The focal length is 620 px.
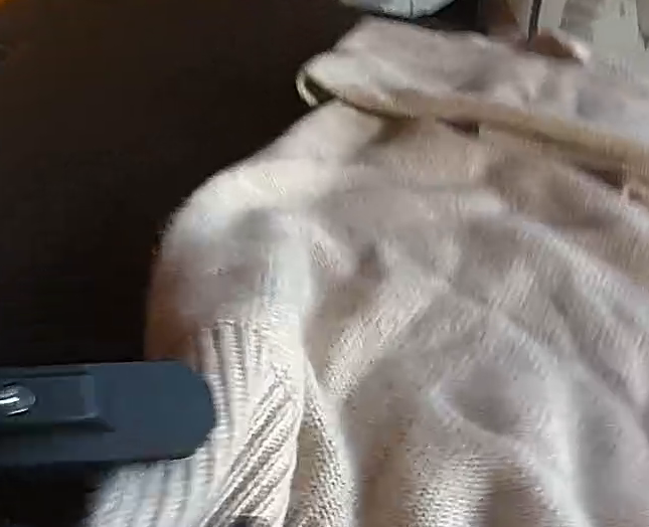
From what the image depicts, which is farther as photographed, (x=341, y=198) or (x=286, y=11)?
(x=286, y=11)

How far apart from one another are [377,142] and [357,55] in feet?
0.38

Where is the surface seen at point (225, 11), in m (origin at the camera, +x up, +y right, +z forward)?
(0.252, -0.081, 0.578)

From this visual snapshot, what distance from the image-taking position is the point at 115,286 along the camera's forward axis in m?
0.27

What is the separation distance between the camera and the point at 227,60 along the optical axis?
46.8 cm

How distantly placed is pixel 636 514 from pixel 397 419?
8.7 centimetres

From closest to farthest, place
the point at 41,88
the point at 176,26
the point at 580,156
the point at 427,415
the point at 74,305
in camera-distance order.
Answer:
the point at 427,415 → the point at 74,305 → the point at 580,156 → the point at 41,88 → the point at 176,26

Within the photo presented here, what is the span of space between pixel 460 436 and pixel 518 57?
0.31 metres

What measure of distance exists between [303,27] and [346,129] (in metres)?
0.24

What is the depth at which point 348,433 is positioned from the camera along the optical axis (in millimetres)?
186

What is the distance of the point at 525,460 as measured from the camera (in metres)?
0.18

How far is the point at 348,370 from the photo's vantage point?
0.677 ft

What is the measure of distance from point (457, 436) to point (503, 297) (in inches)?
2.81

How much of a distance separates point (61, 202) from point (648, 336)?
0.974 ft

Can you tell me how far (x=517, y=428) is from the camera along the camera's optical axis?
191 millimetres

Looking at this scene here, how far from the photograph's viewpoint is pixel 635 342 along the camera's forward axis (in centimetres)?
22.4

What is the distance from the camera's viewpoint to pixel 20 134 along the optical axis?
0.40 meters

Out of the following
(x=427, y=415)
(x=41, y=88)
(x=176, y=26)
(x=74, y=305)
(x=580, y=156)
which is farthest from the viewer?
(x=176, y=26)

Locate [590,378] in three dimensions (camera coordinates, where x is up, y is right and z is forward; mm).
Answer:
(-36, 99, 209)

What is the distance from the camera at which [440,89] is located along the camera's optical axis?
0.37m

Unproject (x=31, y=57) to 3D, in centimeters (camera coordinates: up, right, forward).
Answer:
(20.8, -26.1, 52.4)

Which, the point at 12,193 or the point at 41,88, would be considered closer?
the point at 12,193

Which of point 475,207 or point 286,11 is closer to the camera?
point 475,207
